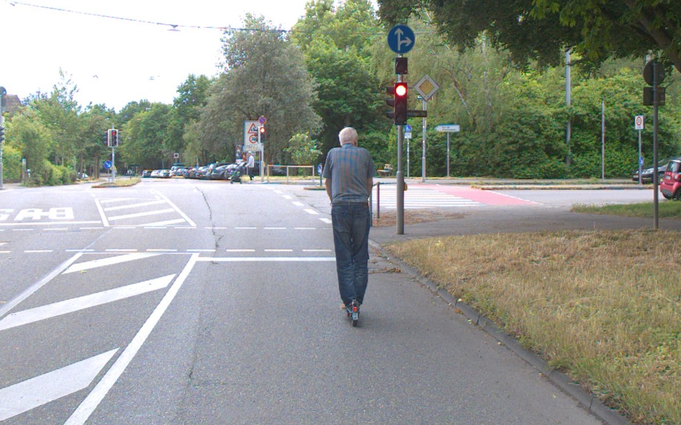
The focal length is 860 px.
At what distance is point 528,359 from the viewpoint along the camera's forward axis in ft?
23.1

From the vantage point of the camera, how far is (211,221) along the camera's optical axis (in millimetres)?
22018

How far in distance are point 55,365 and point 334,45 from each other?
212ft

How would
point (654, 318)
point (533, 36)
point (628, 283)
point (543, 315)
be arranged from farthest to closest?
1. point (533, 36)
2. point (628, 283)
3. point (543, 315)
4. point (654, 318)

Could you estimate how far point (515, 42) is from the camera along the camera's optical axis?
2253 centimetres

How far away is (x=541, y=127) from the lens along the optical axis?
4891 cm

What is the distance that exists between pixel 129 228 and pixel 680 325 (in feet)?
48.9

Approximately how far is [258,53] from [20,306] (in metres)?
48.6

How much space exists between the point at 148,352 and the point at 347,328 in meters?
2.09

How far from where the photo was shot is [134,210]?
1007 inches

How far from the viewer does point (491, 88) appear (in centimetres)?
4882

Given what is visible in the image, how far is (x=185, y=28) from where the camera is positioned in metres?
33.6

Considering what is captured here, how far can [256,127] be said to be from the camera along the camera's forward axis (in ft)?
194

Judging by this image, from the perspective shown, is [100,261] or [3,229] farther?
[3,229]

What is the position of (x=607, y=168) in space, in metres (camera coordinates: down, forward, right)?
(-2.42, 49.70, 15.34)

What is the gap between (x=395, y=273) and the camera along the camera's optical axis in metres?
12.8

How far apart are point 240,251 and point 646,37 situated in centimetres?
1098

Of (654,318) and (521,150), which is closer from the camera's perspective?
(654,318)

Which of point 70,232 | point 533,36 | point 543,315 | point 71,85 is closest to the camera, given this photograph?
point 543,315

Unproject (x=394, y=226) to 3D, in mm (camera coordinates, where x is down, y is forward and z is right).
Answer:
(307, 20678, 1301)

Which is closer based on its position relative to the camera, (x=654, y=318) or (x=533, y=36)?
(x=654, y=318)

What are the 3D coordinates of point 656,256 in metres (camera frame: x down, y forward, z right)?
(0.52, 10.92, 3.96)

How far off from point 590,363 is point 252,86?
52.6m
